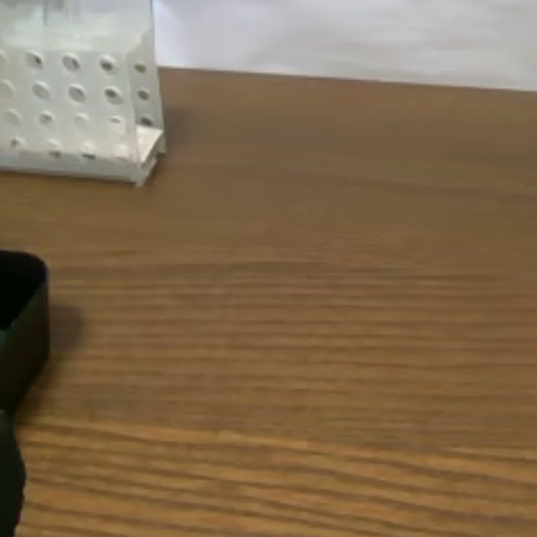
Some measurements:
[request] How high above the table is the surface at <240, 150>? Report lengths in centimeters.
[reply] about 0.0 cm
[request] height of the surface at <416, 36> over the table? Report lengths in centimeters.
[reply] about 3.9 cm
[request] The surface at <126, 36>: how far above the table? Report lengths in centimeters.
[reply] about 9.0 cm
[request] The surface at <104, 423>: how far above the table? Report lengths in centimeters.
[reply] about 0.0 cm
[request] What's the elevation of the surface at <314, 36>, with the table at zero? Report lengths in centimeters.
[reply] about 3.4 cm
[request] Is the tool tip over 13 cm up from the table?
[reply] yes
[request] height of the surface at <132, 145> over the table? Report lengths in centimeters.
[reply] about 2.8 cm
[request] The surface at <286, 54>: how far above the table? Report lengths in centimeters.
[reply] about 1.8 cm
